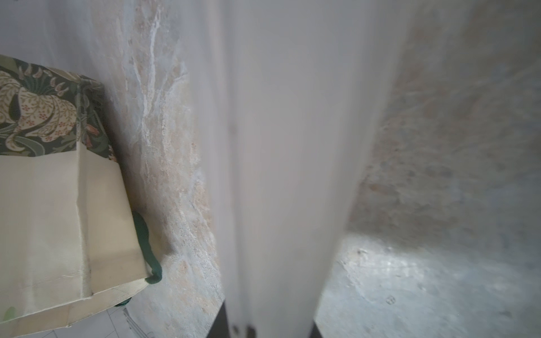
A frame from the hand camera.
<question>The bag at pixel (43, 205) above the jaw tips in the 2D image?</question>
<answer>yes</answer>
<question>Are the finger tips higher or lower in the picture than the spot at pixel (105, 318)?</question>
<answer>higher</answer>
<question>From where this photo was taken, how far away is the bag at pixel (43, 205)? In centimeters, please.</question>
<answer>18.8</answer>
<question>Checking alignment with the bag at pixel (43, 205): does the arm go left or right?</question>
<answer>left</answer>
